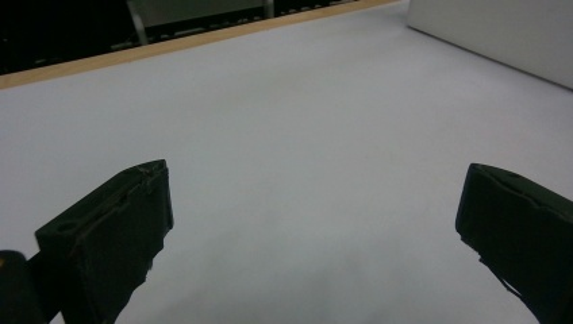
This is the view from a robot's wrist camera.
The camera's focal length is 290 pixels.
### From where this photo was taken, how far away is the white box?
Around 31.6 centimeters.

